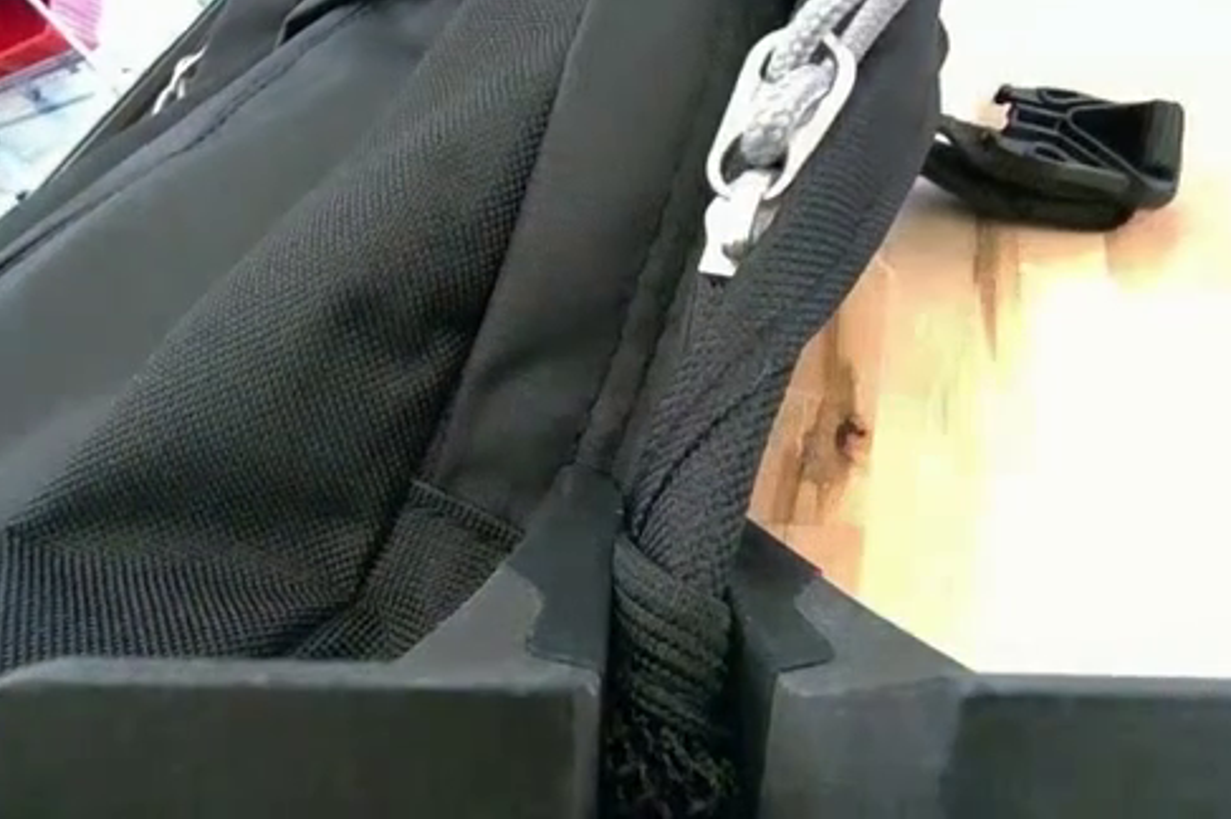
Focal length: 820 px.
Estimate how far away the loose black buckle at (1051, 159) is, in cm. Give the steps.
True span ≈ 3.3 cm
Endpoints: (1044, 227), (1059, 88)
Span in the image = √((1059 − 1044)² + (227 − 88)²) = 140 px
Distance from the camera = focal length × true span / span in the image = 820 × 3.3 / 140 = 19.3 cm
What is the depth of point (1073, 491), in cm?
15.2
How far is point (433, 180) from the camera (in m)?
0.135
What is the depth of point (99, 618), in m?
0.116
